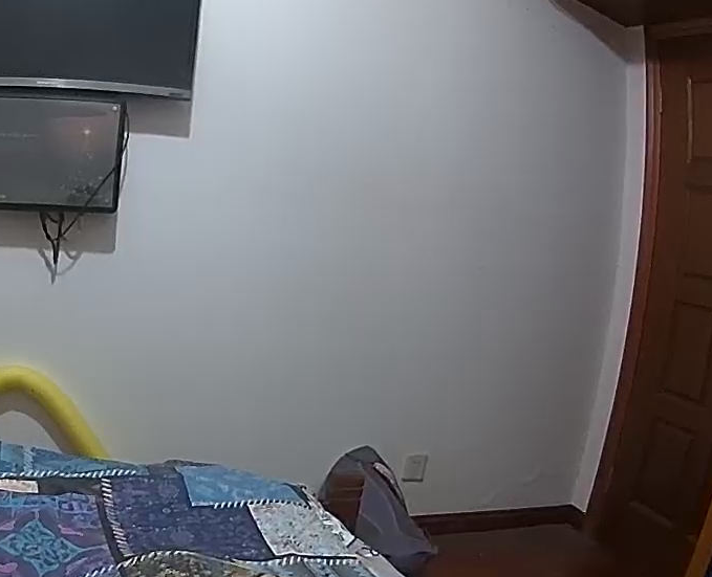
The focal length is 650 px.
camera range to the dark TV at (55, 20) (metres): 1.40
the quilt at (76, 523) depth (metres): 0.75
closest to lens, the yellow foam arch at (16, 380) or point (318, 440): yellow foam arch at (16, 380)
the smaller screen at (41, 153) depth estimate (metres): 1.41
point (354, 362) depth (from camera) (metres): 1.96
